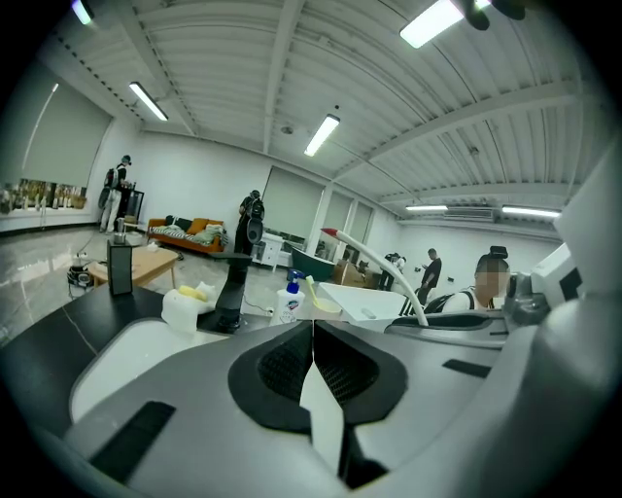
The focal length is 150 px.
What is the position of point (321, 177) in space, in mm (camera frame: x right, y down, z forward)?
(263, -2040, 3934)

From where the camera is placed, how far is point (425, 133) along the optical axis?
4.312ft

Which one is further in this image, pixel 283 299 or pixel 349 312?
pixel 349 312

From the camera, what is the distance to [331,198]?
4.20 m

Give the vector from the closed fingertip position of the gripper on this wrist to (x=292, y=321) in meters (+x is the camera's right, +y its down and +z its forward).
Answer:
(-0.061, 0.138, 0.252)

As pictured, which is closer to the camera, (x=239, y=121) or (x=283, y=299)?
(x=283, y=299)

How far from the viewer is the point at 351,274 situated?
3796 millimetres

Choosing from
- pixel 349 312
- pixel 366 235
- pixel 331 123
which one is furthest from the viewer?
pixel 366 235

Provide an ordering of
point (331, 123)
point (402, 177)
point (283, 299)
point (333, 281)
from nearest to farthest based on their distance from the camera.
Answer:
point (283, 299), point (331, 123), point (402, 177), point (333, 281)

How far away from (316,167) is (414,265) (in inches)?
168.43

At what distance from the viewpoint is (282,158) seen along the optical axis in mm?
3282

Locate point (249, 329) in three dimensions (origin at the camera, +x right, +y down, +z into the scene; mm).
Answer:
(-159, 204, 328)

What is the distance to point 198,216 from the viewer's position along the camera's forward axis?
116.24 inches

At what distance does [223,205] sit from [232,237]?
0.82 meters

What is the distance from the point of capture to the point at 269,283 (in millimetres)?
2612

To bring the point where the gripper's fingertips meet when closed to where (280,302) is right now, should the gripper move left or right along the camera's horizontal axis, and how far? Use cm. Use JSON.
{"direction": "left", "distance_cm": 8.5}

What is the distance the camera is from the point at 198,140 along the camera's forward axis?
2610 mm

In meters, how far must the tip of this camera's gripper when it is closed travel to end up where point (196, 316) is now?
0.31

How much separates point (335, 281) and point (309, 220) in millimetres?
1856

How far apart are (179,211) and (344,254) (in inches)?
186.11

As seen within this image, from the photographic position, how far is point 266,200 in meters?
3.58

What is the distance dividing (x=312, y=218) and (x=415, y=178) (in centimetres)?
277.7

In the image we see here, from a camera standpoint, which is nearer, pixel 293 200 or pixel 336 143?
pixel 336 143

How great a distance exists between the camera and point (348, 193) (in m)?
4.27

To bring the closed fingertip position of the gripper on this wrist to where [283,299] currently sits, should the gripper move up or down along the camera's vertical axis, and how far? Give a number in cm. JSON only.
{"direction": "down", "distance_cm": 6.9}

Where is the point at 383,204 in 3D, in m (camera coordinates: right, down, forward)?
(2.340, -1.450, 4.425)

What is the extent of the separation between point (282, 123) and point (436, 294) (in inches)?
217.86
